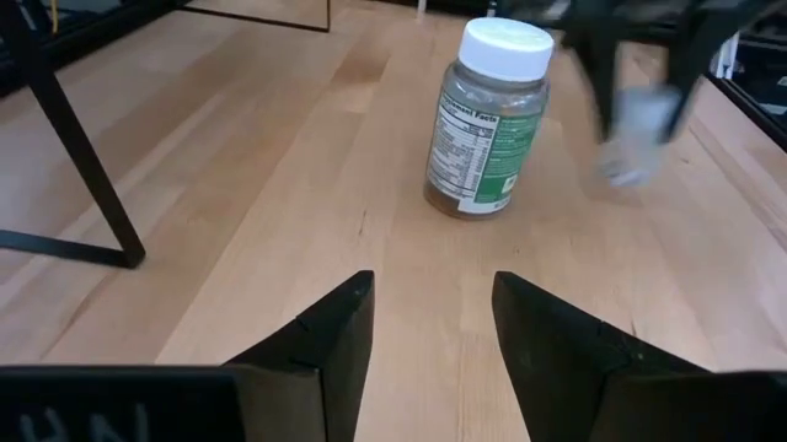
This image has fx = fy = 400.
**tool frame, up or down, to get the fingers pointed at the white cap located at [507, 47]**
up

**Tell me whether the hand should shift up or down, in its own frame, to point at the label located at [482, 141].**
up

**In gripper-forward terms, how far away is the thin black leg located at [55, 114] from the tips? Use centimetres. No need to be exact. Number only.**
6

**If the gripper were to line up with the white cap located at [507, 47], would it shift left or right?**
right

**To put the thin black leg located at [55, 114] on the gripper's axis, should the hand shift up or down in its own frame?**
up

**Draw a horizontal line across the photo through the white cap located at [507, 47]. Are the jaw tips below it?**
yep

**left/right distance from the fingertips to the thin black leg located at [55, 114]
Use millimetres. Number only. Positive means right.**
-143

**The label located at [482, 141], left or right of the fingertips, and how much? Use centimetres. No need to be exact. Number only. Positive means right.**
+4

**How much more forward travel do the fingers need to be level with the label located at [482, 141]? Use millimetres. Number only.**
135

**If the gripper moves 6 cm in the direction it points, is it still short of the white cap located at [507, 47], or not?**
yep

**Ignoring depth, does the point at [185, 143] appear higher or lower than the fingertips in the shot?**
higher

